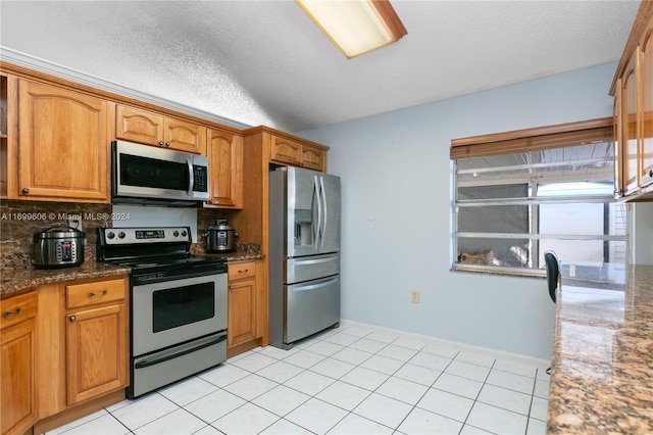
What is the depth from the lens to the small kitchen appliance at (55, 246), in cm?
202.0
